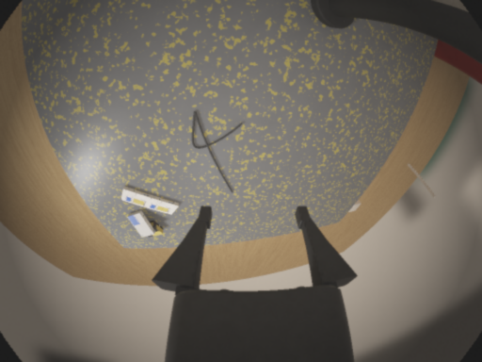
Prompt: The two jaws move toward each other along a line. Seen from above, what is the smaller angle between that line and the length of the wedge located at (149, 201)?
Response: 37°

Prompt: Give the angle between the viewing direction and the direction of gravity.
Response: 47°

